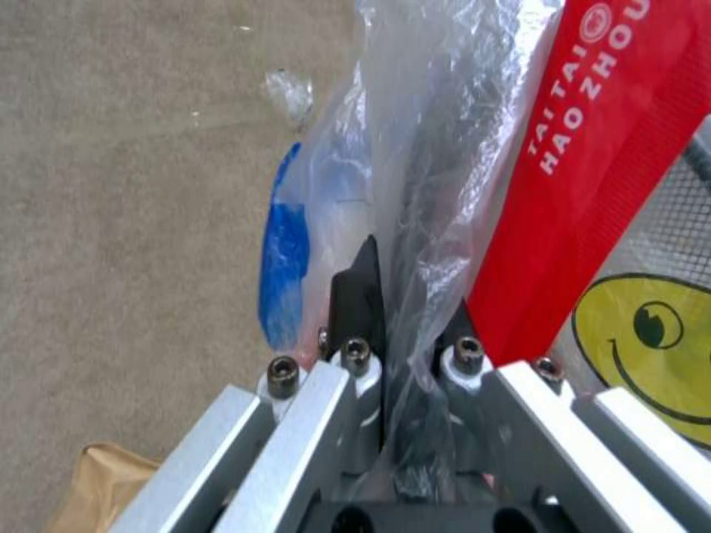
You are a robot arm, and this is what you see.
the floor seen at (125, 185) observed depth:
55 cm
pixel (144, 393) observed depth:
46 cm
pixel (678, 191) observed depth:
16 cm
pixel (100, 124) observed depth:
57 cm
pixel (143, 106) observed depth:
62 cm
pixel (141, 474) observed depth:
37 cm
